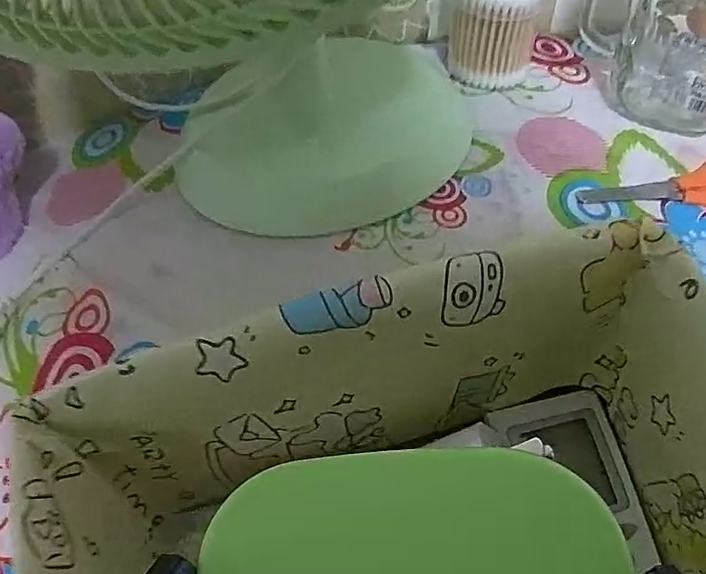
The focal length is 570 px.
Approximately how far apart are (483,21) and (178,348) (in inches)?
11.02

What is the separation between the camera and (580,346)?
176 mm

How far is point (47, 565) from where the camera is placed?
0.375 feet

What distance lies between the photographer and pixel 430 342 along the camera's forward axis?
0.499 feet

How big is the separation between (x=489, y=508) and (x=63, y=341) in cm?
24.1

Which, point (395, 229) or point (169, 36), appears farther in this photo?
point (395, 229)

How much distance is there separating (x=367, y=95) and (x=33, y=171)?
0.240 metres

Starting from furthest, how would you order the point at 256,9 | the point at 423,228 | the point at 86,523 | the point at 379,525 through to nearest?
1. the point at 423,228
2. the point at 256,9
3. the point at 86,523
4. the point at 379,525

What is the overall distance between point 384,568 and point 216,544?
35mm

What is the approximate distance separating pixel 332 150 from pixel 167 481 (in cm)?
18.8

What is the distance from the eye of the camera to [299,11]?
18.2 centimetres

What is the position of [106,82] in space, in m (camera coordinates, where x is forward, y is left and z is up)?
(0.351, 0.170, 0.148)

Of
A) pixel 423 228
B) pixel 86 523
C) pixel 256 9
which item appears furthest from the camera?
pixel 423 228

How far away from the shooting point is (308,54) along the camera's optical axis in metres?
0.275

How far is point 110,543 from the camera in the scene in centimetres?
14.4

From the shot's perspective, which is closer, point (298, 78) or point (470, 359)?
point (470, 359)

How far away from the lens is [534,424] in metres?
0.188

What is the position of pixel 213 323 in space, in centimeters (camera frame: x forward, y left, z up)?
(26.1, 6.5, -1.6)

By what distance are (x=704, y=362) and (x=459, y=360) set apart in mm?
71

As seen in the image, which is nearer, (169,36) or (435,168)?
(169,36)

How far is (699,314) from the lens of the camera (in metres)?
0.134

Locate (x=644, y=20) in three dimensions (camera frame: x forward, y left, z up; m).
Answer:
(0.278, -0.162, 0.167)

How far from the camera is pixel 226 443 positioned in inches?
6.20
